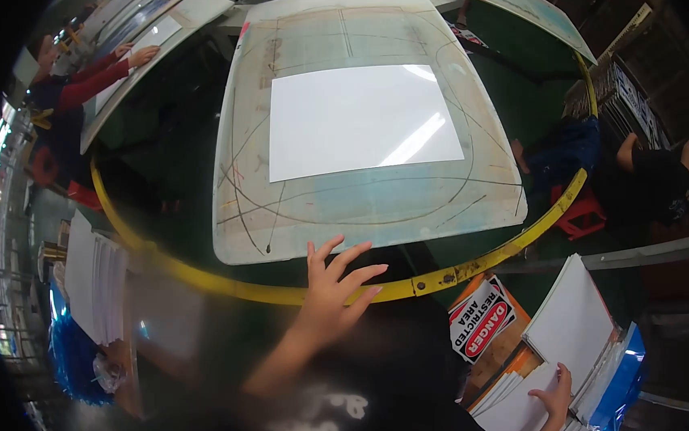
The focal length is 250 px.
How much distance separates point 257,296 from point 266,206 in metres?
0.18

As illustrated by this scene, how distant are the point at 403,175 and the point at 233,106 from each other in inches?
15.35

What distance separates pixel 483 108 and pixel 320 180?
1.238ft

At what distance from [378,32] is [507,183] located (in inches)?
18.79

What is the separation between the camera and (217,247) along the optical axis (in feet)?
1.30

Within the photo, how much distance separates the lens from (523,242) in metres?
0.52

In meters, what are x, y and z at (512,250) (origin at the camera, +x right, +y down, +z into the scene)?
(0.419, 0.083, 0.513)

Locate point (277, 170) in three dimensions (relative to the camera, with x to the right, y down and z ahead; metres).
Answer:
(-0.179, -0.121, 0.639)

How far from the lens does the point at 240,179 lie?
427mm

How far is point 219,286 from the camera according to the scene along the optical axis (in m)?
0.44

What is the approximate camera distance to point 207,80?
3.584ft

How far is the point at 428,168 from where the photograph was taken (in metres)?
0.41

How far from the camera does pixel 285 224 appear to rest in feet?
1.32

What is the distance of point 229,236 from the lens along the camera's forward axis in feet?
1.32

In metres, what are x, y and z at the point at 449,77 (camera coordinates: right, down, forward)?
(0.228, -0.314, 0.458)

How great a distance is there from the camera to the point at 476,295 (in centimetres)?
104.1
